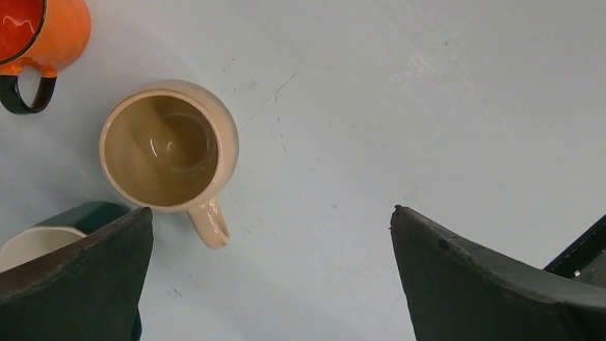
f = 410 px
**Question:** Which side should I shove the cream mug located at (170,136) from, right or left, so it slides out of the frame across the more distant side edge?
**Answer:** Left

**Question:** Looking from the camera, where would a wedge on the dark green mug located at (67,228) stop it from drifting sideways into the cream mug located at (170,136), right or left?
**Answer:** Right

**Question:** What sign is the dark green mug located at (67,228)'s horizontal offset from centre if rightward counts as positive, negative or positive?
**Answer:** Negative

**Question:** Swinging the camera to the right, is the orange mug located at (14,17) lost from view earlier or later than the middle of the current shot?
**Answer:** Earlier

